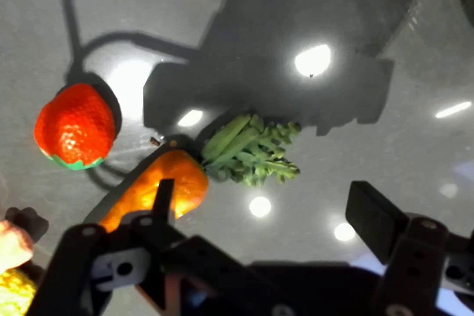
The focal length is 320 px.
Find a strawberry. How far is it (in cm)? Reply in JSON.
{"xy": [73, 130], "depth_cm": 17.8}
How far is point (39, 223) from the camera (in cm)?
24.7
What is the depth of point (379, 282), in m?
0.082
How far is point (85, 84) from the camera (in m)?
0.192
